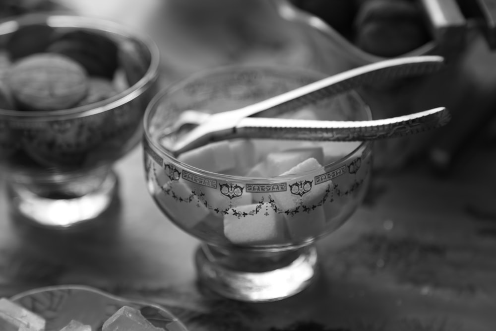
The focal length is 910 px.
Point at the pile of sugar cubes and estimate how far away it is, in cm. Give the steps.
Position in the image: (261, 165)
Edges: (155, 199), (352, 179)
Apparent size = √((352 - 155)² + (199 - 179)²) = 198 px
Physical size ≈ 7.8 cm
Depth = focal length · physical size / apparent size = 910 · 7.8 / 198 = 35.8 cm
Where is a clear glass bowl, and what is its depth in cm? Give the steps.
Position in the image: (255, 207)
Edges: (210, 70), (295, 293)
Apparent size = √((295 - 210)² + (293 - 70)²) = 239 px
Physical size ≈ 9.7 cm
Depth = focal length · physical size / apparent size = 910 · 9.7 / 239 = 36.9 cm
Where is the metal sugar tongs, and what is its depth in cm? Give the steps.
Position in the image: (314, 127)
Edges: (167, 147), (443, 107)
Apparent size = √((443 - 167)² + (147 - 107)²) = 279 px
Physical size ≈ 11.6 cm
Depth = focal length · physical size / apparent size = 910 · 11.6 / 279 = 37.8 cm
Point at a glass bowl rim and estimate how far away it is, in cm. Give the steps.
Position in the image: (230, 177)
Edges: (143, 121), (371, 141)
Apparent size = √((371 - 143)² + (141 - 121)²) = 229 px
Physical size ≈ 9.3 cm
Depth = focal length · physical size / apparent size = 910 · 9.3 / 229 = 37.0 cm
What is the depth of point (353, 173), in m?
0.364
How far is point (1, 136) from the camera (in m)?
0.403
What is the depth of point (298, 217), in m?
0.357
